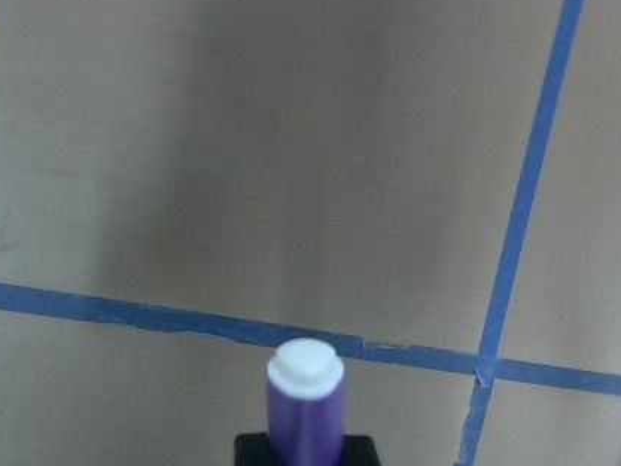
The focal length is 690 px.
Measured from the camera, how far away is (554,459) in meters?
0.345

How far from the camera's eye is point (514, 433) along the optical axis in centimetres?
33.5

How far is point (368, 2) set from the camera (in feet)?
0.930

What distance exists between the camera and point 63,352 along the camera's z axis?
261 millimetres

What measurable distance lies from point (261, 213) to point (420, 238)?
0.073 metres

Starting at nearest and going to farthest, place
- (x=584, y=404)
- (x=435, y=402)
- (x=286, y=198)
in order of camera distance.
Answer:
(x=286, y=198) → (x=435, y=402) → (x=584, y=404)

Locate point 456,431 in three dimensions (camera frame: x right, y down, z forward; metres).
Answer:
(0.067, 0.091, 0.325)

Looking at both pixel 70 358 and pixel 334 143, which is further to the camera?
pixel 334 143

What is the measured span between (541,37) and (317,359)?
0.231 meters

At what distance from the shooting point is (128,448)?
0.274 meters

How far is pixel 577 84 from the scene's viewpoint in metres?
0.321

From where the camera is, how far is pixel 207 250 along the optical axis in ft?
0.901

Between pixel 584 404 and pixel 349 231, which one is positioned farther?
pixel 584 404

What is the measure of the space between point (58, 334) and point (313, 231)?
0.360 ft

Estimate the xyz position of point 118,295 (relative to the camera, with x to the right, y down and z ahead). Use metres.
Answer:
(-0.075, 0.025, 0.265)

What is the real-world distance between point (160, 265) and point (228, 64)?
0.274 ft

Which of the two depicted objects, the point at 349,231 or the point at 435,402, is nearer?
the point at 349,231

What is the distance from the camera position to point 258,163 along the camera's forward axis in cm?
27.7

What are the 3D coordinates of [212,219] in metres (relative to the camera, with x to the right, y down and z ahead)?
(-0.039, -0.005, 0.274)

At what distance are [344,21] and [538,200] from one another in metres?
0.121

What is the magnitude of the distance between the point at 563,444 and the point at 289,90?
0.217 meters

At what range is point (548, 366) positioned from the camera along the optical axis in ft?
1.103

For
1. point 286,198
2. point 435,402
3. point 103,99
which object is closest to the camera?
point 103,99
